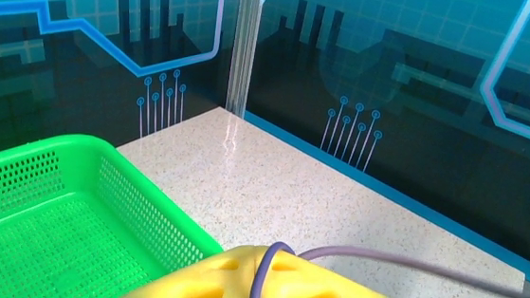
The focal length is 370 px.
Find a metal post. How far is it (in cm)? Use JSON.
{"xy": [252, 8], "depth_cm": 83.1}
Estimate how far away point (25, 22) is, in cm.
51.2
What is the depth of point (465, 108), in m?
0.633
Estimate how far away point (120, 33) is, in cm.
63.6
